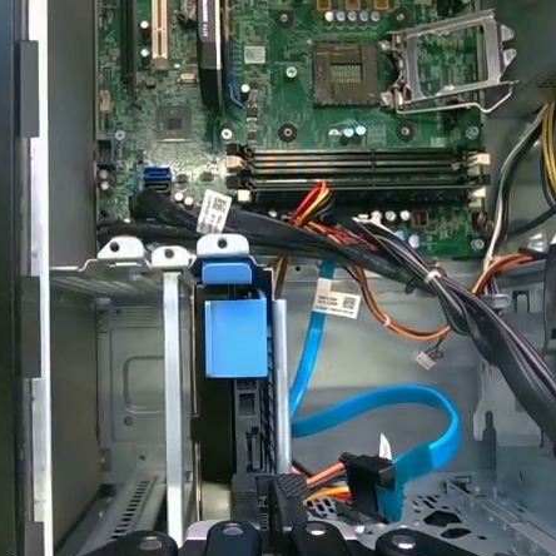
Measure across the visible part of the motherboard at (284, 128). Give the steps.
Actual size ≈ 24.3 cm
Endpoints: (98, 128), (481, 128)
Size in pixels = 481 − 98 = 383 px
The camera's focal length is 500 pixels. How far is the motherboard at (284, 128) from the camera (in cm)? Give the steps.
Distance from the camera = focal length × actual size / size in pixels = 500 × 24.3 / 383 = 31.7 cm
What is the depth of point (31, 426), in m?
0.154
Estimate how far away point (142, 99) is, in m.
0.312
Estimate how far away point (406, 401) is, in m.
0.195
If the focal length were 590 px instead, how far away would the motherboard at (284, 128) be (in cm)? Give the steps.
Distance from the camera = focal length × actual size / size in pixels = 590 × 24.3 / 383 = 37.4 cm
